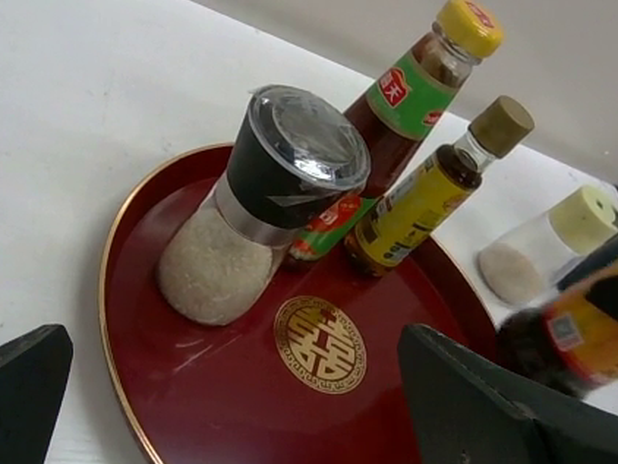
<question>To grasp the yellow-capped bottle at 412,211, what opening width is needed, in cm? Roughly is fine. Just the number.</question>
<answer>4</answer>
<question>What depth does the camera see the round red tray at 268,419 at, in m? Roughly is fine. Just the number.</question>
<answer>0.32</answer>
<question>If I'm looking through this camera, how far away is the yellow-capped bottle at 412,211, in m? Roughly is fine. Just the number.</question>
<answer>0.38</answer>
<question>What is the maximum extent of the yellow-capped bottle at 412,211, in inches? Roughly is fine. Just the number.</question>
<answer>6</answer>
